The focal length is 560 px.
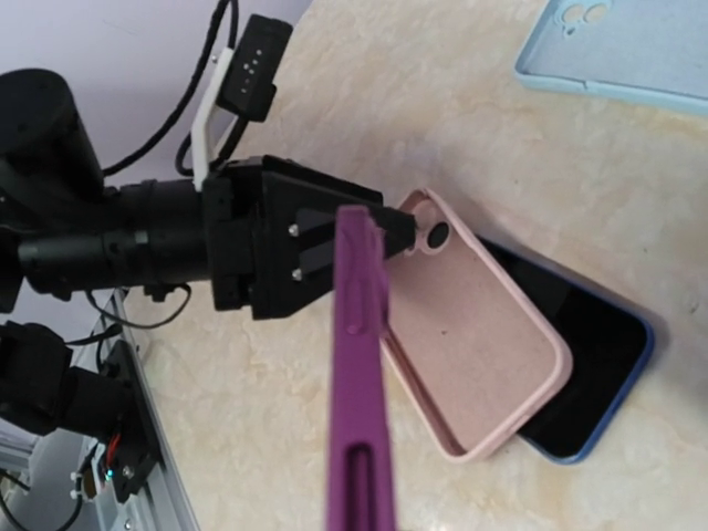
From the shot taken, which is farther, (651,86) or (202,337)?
(202,337)

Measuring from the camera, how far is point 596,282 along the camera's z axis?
0.809ft

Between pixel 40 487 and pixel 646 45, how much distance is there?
0.795m

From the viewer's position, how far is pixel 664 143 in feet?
0.809

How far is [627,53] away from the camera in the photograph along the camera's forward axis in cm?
28.1

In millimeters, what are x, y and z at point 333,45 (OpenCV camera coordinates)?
(-15, -221, 546)

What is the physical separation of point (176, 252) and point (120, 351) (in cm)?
37.5

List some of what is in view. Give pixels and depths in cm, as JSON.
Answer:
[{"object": "pink case", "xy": [476, 343], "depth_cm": 26.8}, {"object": "phone", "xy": [597, 349], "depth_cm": 22.6}]

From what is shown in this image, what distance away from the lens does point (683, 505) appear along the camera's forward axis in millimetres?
182

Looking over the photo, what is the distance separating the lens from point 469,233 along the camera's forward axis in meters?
0.289

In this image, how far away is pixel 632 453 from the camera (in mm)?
205

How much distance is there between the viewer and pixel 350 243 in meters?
0.114

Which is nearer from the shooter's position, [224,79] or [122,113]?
[224,79]

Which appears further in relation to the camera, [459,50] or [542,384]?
[459,50]

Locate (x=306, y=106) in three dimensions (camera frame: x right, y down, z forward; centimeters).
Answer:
(-4.0, -15.2, 52.8)

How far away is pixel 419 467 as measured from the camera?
0.276m

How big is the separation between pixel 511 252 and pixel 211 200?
0.149 metres

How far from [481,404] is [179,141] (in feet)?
1.743
